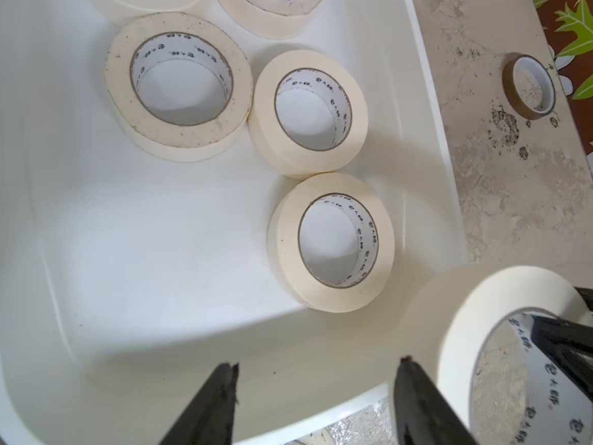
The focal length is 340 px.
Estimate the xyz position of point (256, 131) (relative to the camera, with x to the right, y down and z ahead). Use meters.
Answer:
(-0.036, -0.079, 0.311)

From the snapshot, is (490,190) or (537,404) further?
(490,190)

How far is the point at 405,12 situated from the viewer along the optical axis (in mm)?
310

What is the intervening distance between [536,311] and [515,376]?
0.299 meters

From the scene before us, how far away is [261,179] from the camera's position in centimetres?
33.3

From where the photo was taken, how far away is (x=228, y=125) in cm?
29.3

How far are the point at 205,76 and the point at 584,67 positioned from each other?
0.634 m

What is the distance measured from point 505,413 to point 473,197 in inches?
9.10

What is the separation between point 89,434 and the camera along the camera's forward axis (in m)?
0.214

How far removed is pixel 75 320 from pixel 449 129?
426 mm

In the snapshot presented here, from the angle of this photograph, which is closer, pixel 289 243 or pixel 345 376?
pixel 345 376

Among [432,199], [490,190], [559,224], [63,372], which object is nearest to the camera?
[63,372]

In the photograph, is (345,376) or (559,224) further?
(559,224)

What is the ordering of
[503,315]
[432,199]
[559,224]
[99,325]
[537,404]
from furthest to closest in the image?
[559,224] → [432,199] → [99,325] → [537,404] → [503,315]

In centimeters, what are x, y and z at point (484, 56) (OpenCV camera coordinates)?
(27.4, -22.8, 46.4)

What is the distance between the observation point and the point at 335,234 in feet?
1.143

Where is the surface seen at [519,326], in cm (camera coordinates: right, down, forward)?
(11.9, 5.1, 18.1)

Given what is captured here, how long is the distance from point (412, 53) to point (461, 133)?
164 mm

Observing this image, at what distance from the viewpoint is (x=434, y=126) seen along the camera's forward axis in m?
0.298

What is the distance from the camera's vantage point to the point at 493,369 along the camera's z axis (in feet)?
1.285

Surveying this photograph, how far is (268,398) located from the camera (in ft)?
0.867

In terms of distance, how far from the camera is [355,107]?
33.5cm

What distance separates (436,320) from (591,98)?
25.04 inches
